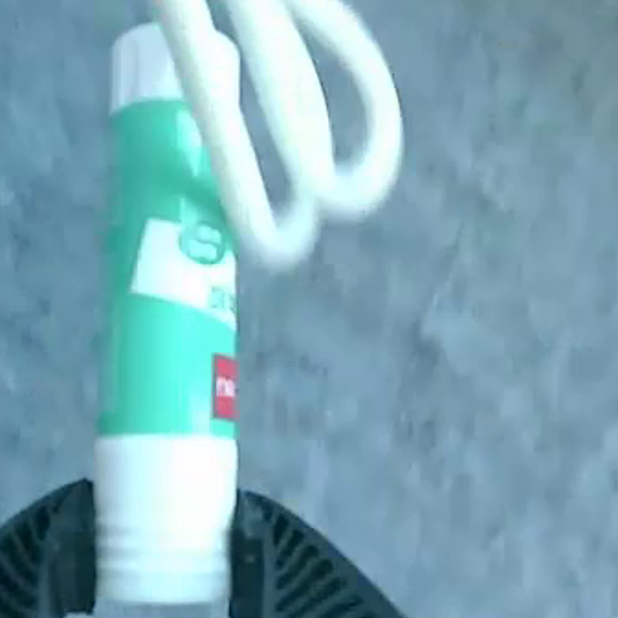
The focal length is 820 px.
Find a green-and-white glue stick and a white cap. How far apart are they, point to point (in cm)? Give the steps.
Green-and-white glue stick: pixel (167, 453), depth ≈ 11.6 cm
White cap: pixel (142, 63), depth ≈ 12.9 cm
Difference across the image ≈ 5.9 cm
Depth difference = 12.9 - 11.6 = 1.3 cm
Total distance = sqrt(difference across the image^2 + depth difference^2) = sqrt(5.9^2 + 1.3^2) = 6.0 cm
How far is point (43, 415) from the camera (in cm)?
19.8
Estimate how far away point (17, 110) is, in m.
0.208
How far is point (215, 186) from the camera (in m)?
0.125
